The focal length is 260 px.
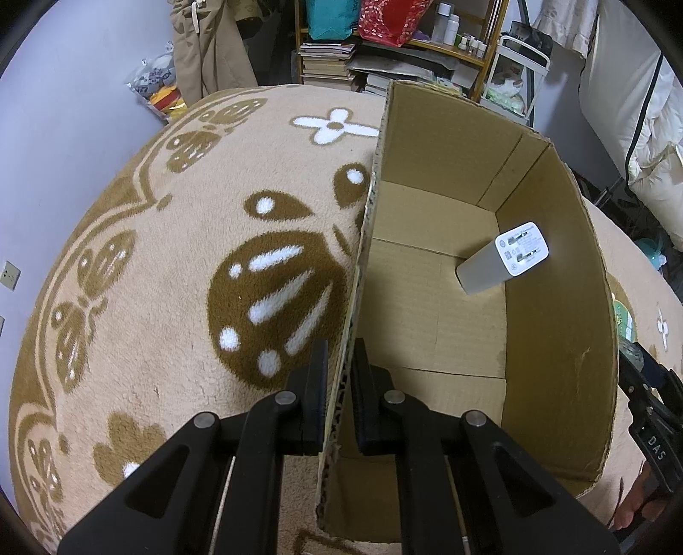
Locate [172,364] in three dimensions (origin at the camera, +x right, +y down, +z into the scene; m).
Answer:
(-0.124, 0.065, 0.163)

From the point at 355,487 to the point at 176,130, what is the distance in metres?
0.497

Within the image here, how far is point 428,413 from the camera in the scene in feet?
0.222

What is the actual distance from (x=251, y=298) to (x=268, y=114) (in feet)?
0.891

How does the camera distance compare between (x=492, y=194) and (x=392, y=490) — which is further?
(x=492, y=194)

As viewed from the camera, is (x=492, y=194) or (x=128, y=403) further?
(x=492, y=194)

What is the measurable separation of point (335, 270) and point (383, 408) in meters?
0.134

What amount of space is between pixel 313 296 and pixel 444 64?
99.3cm

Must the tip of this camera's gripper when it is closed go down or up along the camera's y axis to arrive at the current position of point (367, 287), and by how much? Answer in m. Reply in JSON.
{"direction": "up", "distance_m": 0.028}

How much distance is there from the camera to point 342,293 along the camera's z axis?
19.1cm

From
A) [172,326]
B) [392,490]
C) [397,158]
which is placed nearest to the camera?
[392,490]

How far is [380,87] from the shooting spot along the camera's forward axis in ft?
2.570

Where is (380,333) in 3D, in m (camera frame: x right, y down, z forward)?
(0.030, 0.038, 0.181)

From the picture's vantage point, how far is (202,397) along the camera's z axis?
15.5cm

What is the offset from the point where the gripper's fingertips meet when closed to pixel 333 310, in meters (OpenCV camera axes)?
(-0.003, -0.012, 0.055)

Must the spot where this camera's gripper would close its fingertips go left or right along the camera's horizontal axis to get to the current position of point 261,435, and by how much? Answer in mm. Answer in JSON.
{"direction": "left", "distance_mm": 20}

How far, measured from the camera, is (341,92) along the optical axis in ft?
1.131

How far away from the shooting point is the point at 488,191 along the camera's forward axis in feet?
0.683

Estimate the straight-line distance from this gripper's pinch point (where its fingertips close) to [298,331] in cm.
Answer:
5.5

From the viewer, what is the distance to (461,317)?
0.615 feet

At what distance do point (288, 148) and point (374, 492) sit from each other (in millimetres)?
326

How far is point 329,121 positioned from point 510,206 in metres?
0.233

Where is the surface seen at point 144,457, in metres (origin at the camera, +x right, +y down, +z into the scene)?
(-0.154, 0.142, 0.130)

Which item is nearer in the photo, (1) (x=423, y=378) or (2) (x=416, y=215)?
(1) (x=423, y=378)

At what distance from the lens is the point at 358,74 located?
760mm

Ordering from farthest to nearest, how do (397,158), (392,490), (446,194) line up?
(446,194) > (397,158) > (392,490)

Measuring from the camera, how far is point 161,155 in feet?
0.924
